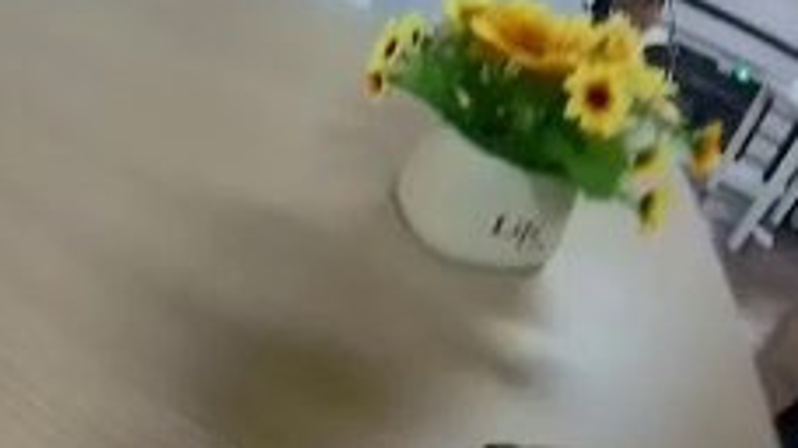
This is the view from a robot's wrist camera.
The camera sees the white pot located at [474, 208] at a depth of 33 cm.
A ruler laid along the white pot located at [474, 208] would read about 12 cm.
